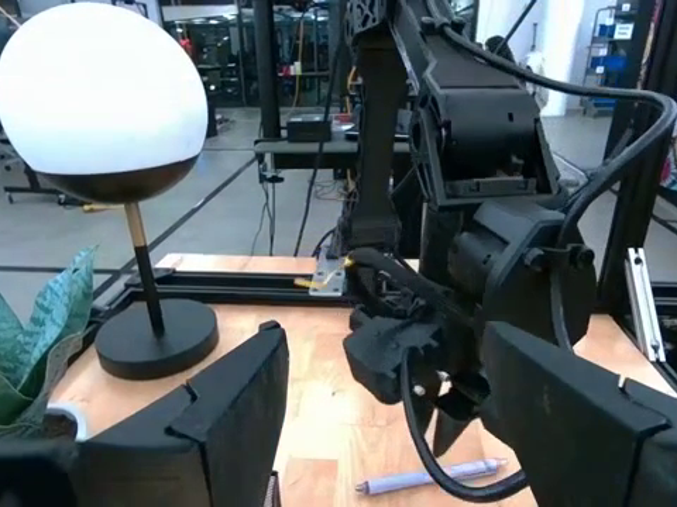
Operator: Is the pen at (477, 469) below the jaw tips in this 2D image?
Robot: Yes
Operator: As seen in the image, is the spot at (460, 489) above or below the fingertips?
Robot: Below
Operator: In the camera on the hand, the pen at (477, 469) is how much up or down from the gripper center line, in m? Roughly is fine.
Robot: Down: 0.27 m
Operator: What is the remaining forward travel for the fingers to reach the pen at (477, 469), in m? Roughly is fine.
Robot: 0.23 m
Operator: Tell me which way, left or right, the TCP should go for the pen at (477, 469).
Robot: Right
